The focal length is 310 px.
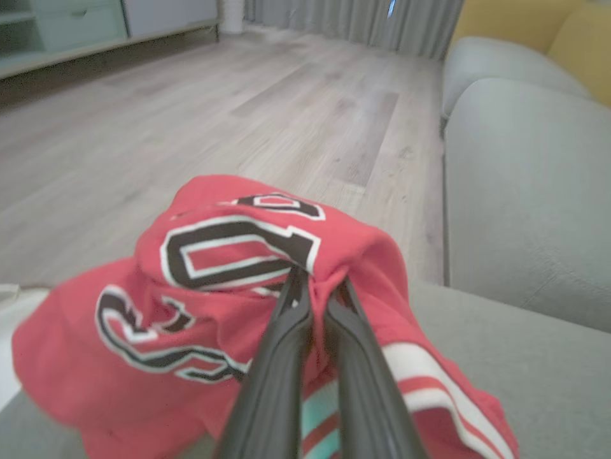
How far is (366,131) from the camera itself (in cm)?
152.0

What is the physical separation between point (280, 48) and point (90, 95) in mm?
1600

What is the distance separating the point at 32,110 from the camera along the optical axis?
1.355 metres

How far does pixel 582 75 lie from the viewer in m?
1.477

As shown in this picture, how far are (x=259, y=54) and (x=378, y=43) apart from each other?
4.529 ft

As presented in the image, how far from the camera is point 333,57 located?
2.534m

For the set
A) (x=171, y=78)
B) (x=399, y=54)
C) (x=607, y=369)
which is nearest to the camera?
(x=607, y=369)

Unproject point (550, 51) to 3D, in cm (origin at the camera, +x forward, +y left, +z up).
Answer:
(191.3, -157.1, 114.5)

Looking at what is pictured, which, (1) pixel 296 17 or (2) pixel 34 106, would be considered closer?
(2) pixel 34 106

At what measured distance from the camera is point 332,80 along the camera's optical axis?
2.089 meters

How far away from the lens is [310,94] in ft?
6.017

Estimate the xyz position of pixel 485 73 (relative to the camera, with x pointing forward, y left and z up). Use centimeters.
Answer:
(125.9, -74.0, 64.2)

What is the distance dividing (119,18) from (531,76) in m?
1.981

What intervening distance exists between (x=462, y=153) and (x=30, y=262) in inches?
47.26

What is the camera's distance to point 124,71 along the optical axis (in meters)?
1.807

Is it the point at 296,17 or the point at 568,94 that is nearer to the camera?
the point at 568,94

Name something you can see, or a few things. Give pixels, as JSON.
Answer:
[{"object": "garment", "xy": [214, 299]}]

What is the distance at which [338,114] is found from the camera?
164.2cm
